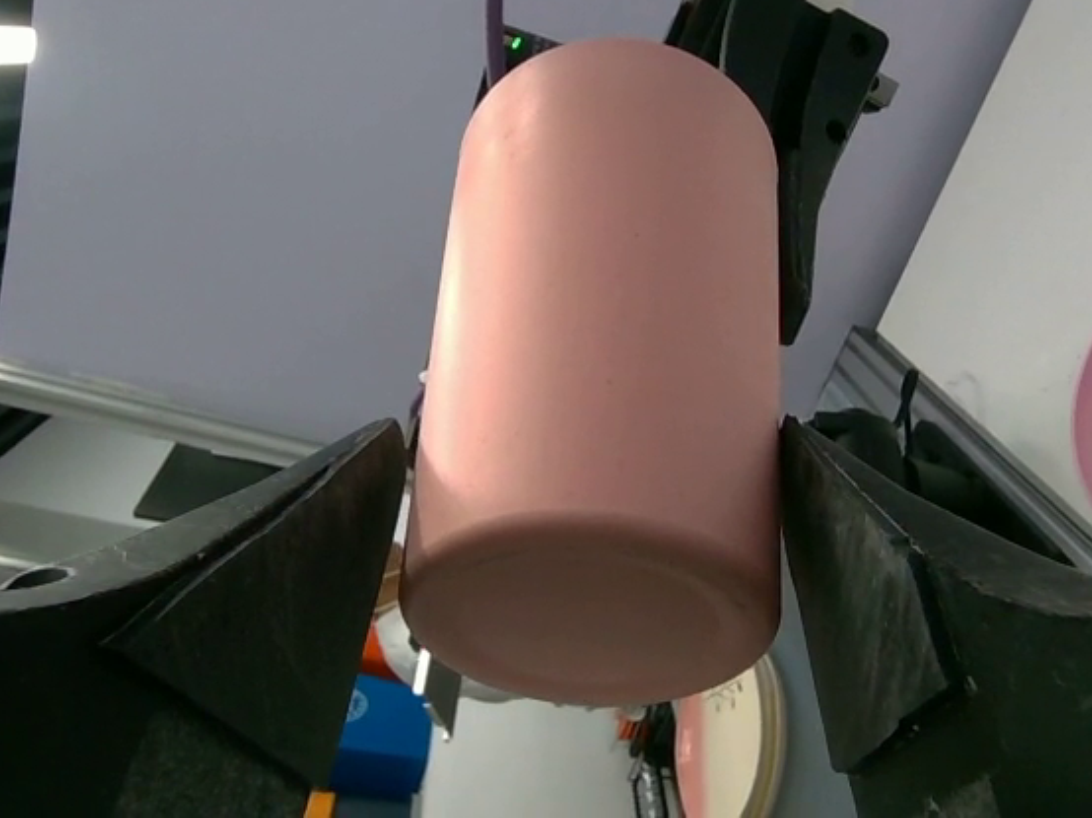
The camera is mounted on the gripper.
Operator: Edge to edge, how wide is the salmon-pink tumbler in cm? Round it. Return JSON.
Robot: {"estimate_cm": 7}
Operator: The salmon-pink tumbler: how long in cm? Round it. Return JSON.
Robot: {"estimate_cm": 14}
